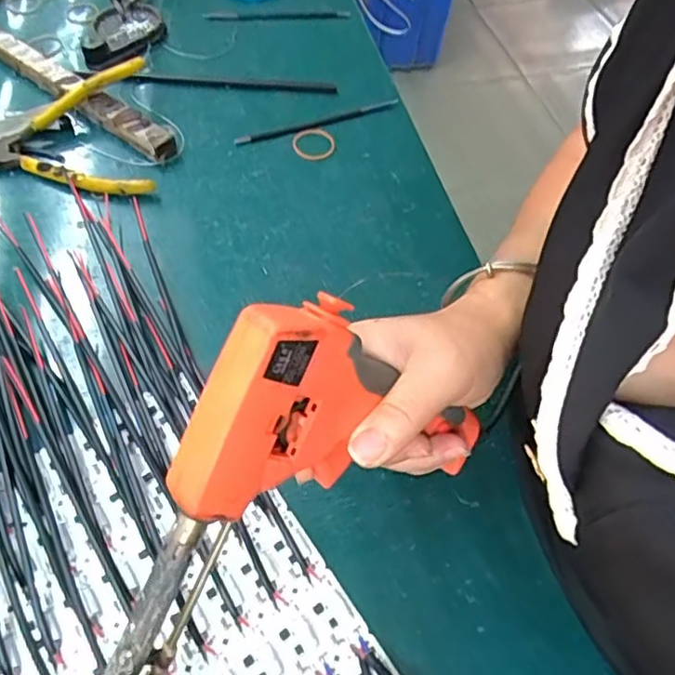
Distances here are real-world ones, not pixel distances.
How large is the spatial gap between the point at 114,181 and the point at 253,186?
0.336 feet

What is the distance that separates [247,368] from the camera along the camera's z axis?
0.751 feet

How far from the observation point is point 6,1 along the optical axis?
562 mm

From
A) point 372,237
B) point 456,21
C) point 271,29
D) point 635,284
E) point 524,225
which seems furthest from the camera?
point 456,21

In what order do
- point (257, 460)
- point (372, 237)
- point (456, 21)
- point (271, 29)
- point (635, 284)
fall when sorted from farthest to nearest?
point (456, 21), point (271, 29), point (372, 237), point (257, 460), point (635, 284)

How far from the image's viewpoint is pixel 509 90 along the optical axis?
177.6 centimetres

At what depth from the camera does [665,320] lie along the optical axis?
0.207 meters

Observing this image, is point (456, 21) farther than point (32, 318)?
Yes

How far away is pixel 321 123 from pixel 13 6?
1.093 feet

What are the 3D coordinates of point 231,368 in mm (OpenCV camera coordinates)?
(-41, 12, 235)

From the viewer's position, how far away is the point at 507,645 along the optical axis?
1.022ft

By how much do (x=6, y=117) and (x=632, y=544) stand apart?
19.66 inches

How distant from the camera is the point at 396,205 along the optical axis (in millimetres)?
466

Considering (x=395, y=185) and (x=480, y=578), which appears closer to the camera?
(x=480, y=578)

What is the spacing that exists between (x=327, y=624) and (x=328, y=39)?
1.611 ft

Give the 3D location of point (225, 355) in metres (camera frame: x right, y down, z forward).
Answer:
(-0.043, 0.007, 0.238)

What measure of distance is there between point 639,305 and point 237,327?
0.459 feet

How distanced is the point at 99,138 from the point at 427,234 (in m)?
0.270

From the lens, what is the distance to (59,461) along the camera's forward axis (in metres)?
0.337

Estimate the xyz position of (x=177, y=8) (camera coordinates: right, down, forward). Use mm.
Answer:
(-161, -329, 593)

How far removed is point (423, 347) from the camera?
27.8 centimetres

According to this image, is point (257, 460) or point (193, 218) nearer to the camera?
point (257, 460)

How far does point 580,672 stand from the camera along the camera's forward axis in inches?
12.10
